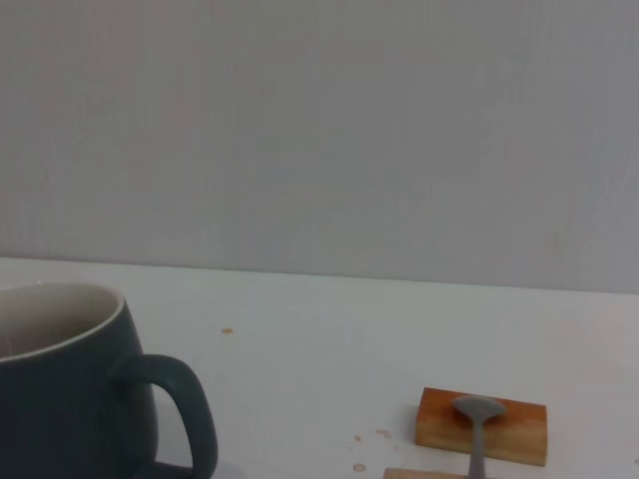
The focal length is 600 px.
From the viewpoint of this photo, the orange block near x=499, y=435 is 28 centimetres away.
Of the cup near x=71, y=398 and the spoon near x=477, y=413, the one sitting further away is the spoon.
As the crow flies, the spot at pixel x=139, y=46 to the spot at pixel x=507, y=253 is 33 centimetres.
